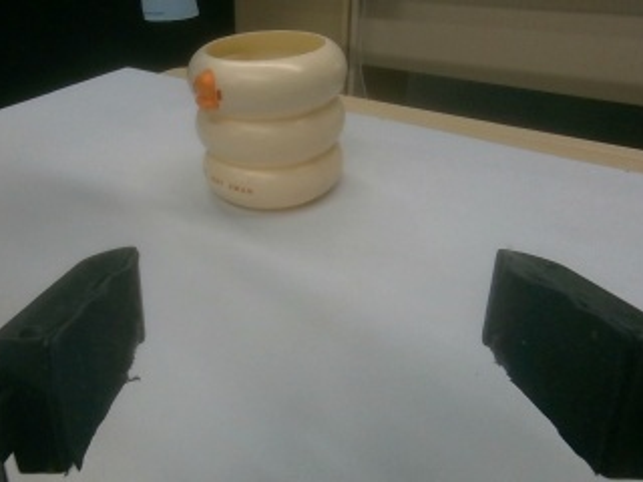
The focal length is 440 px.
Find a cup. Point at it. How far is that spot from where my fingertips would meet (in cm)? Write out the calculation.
Where the fingertips would meet: pixel (307, 266), depth ≈ 11.2 cm
Cup: pixel (270, 121), depth ≈ 26.6 cm
Forward = object depth - fingertip depth = 26.6 - 11.2 = 15.4 cm
Right of the fingertips ≈ -1.0 cm
Down from the fingertips ≈ -7.9 cm
Total distance = √(forward² + right² + down²) = √(15.4² + (-1.0)² + (-7.9)²) = 17.3 cm
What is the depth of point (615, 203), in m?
0.295
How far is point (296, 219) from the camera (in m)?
0.296
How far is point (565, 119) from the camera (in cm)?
172.4
